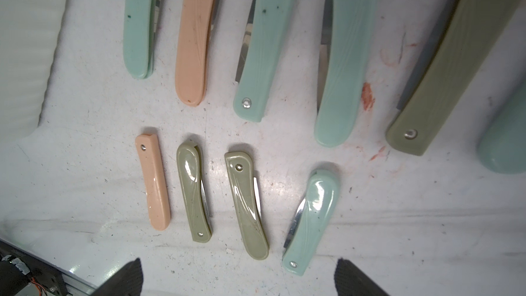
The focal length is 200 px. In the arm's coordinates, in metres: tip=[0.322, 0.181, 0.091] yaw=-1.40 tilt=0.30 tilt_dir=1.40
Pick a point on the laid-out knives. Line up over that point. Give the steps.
Laid-out knives: at (250, 203)
Where the gripper would land: (265, 190)
Gap right in the picture ≈ -0.010 m
Gap up in the picture ≈ -0.007 m
Picture right, in the arm's axes = (cos(yaw), sin(yaw)) = (cos(-1.40), sin(-1.40)) = (0.170, -0.985)
Picture up, in the arm's axes = (-sin(yaw), cos(yaw)) = (0.985, 0.170)
Move = gap right × picture right + gap up × picture up = -0.010 × (0.170, -0.985) + (-0.007) × (0.985, 0.170) = (-0.009, 0.009) m
New position = tip + move = (0.322, 0.181) + (-0.009, 0.009) = (0.313, 0.190) m
Distance to move = √((-0.009)² + 0.009²) = 0.013 m
Lined up already (within 0.02 m)? 0.013 < 0.02, so yes
